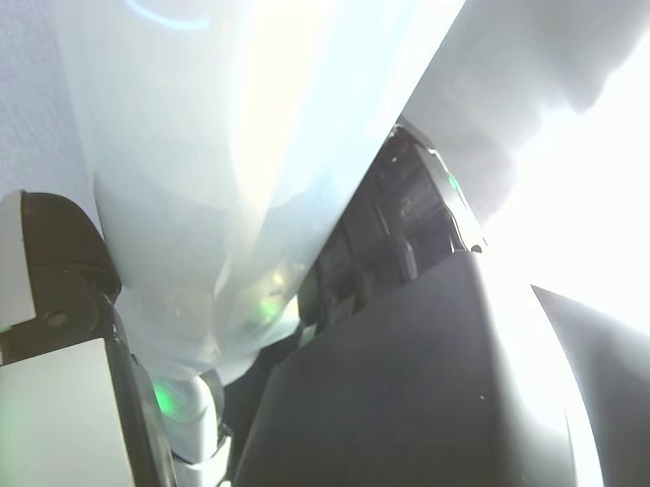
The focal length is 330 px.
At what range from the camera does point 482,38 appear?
24.6 cm

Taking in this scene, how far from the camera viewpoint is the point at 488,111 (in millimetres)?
265

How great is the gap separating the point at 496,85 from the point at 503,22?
4.2 cm

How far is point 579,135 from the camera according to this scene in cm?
25.0

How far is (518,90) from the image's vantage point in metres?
0.250

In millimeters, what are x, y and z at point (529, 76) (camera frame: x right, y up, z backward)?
(138, 131, -242)

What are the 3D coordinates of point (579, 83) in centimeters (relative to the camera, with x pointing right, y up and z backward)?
(16.7, 12.0, -23.1)

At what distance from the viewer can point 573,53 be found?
0.224 m

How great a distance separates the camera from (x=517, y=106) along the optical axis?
25.5 centimetres

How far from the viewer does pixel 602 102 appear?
0.231 m

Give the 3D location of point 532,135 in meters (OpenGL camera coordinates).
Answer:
(0.151, 0.094, -0.262)

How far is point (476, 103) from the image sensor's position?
266 millimetres

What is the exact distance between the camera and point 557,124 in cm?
25.1
